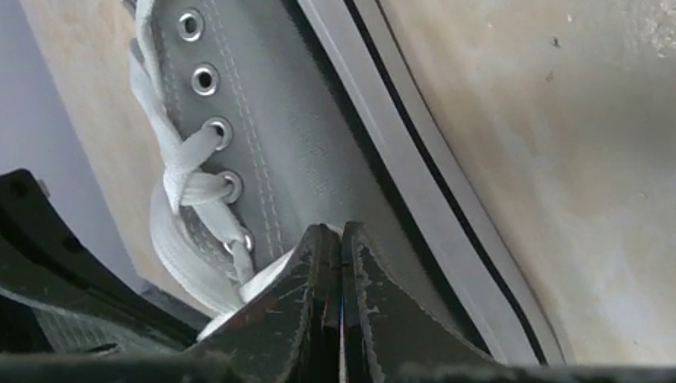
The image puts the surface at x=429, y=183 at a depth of 174 millimeters.
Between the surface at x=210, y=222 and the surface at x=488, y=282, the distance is 86 millimeters.
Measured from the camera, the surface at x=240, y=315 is 92 millimeters away.
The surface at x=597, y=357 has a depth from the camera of 168 millimeters.
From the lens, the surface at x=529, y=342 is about 174 millimeters away.
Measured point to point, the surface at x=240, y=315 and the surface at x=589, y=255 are 98 millimeters apart.
